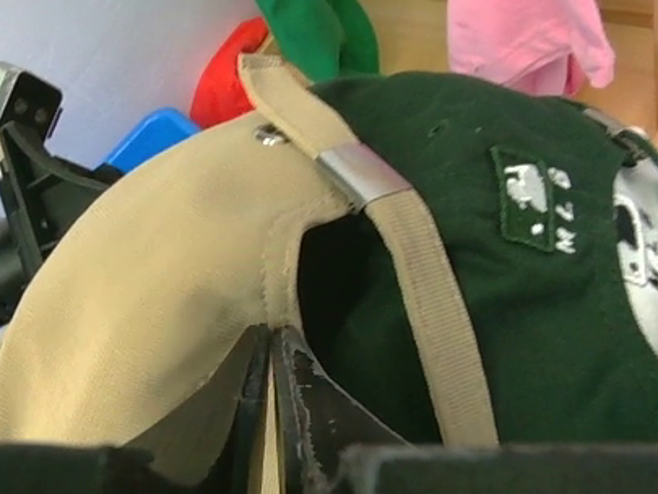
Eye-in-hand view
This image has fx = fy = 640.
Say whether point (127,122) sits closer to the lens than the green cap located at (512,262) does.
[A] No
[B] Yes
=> [A] No
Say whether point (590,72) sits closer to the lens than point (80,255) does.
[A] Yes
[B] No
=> [B] No
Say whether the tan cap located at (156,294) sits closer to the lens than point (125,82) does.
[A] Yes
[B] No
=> [A] Yes
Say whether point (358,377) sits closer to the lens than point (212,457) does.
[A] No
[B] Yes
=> [A] No
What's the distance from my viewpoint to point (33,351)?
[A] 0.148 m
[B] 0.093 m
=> [A] 0.148 m
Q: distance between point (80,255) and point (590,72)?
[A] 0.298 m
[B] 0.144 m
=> [A] 0.298 m
